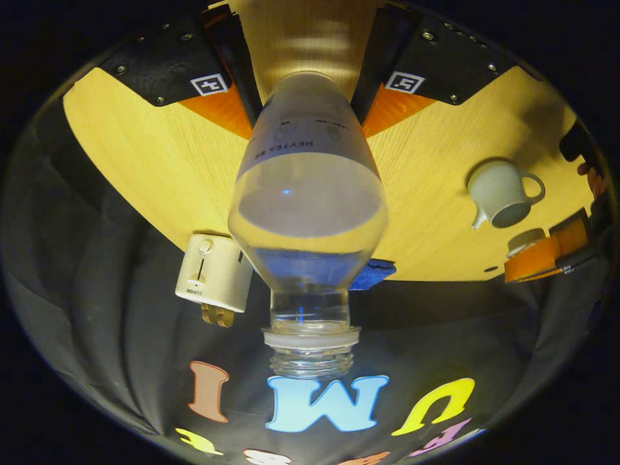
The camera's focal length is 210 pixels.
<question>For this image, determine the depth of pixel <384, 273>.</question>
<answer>Around 441 millimetres</answer>
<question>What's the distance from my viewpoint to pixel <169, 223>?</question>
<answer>Around 359 millimetres</answer>
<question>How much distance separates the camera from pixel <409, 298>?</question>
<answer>Around 536 millimetres</answer>
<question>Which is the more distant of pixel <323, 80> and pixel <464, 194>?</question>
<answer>Pixel <464, 194></answer>
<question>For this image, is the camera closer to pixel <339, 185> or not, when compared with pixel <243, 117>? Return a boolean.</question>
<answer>True</answer>
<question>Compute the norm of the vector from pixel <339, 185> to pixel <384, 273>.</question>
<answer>Around 426 millimetres</answer>
